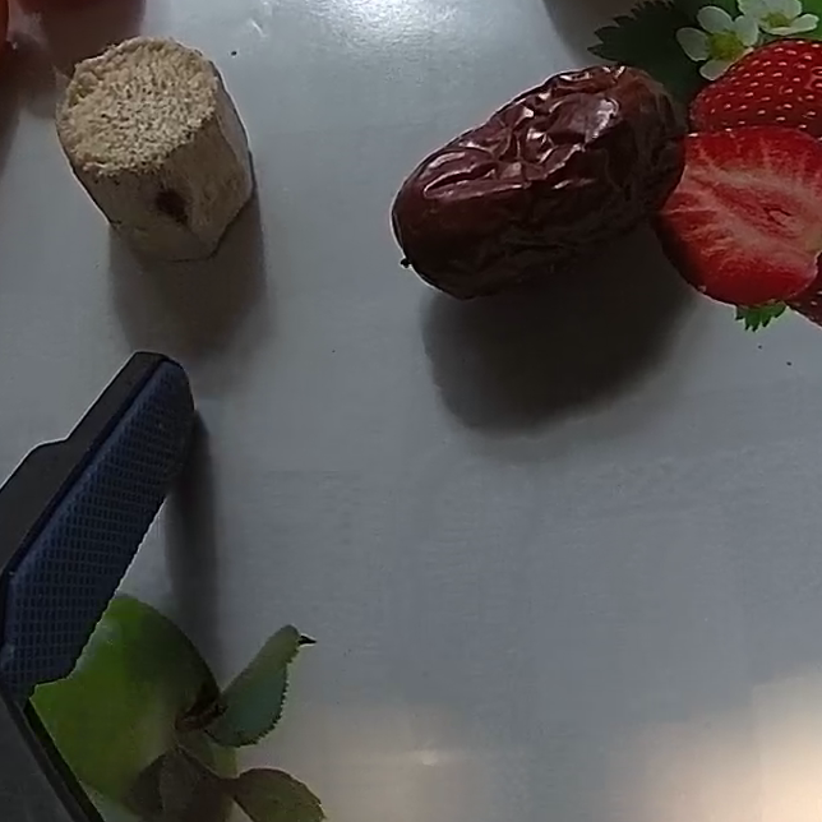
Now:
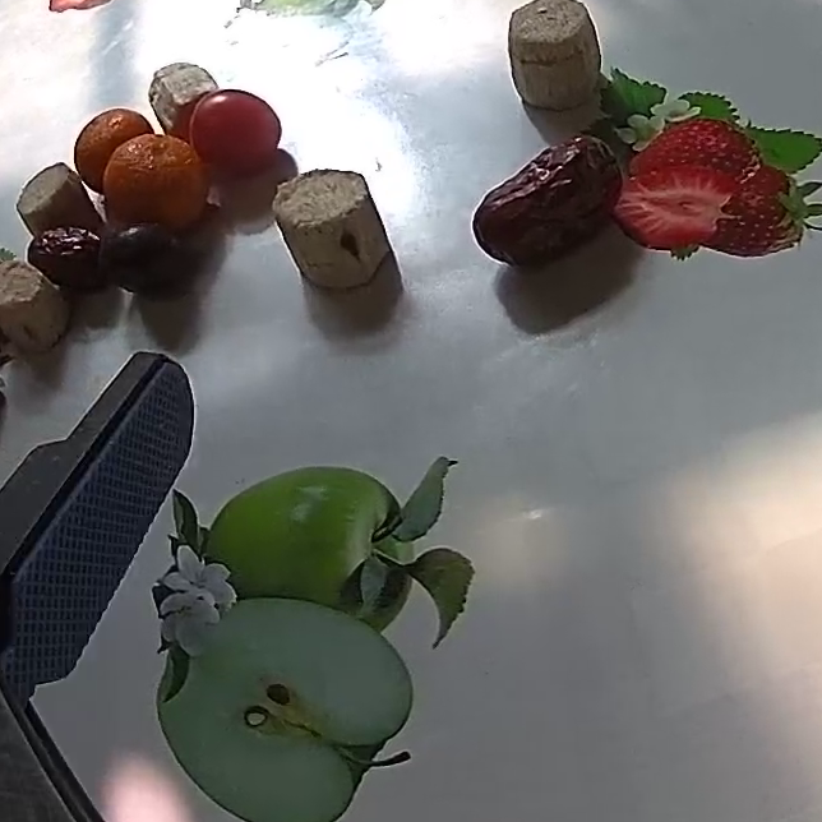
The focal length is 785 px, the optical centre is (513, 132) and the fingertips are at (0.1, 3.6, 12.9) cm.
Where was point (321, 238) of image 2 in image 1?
[121, 193]
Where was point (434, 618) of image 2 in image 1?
out of view
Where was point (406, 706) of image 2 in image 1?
out of view
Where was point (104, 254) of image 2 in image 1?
out of view
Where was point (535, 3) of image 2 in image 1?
out of view
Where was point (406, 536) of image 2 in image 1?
[226, 738]
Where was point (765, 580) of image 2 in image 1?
out of view
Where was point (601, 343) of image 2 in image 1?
[589, 472]
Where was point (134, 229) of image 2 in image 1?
out of view
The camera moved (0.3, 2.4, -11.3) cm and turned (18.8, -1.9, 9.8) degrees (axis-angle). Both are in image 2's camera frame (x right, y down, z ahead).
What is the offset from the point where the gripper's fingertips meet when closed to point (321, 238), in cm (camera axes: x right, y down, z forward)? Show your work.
In image 1: (121, 193)
Lens distortion: noticeable, but triangulation still works here
Corrected for the turn = (121, 193) rotated by (-18.8, 1.9, -9.8) degrees = (157, 537)
Shift in y = 537 − 238 = 299 px
Pixels from centre = 537 − 132 = 405 px
Depth = (focal length × move down − pixels from centre × move ahead) ÷ shift = (785 × 2.4 − 405 × (-11.3)) ÷ 299 = (1884 − (-4576.5)) ÷ 299 = 6460.5 ÷ 299 = 21.6 cm
Right of the camera = (x − centre x) × depth ÷ focal length = (321 − 513) × 21.6 ÷ 785 = -5.3 cm
Down from the camera = (y − centre y) × depth ÷ focal length = (238 − 132) × 21.6 ÷ 785 = 2.9 cm
Offset = (right, down, depth) − fingertips = (-5.3, 2.9, 21.6) − (0.1, 3.6, 12.9) = (-5.4, -0.7, 8.7) cm
Between the fingers? no
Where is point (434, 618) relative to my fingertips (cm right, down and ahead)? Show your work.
In image 1: out of view, so can't triangulate
Depth ≈ 14.7 cm
Right of the camera ≈ -1.7 cm
Down from the camera ≈ 10.6 cm
Offset = (right, down, depth) − fingertips = (-1.7, 10.6, 14.7) − (0.1, 3.6, 12.9) = (-1.8, 7.0, 1.8) cm
Between the fingers? no
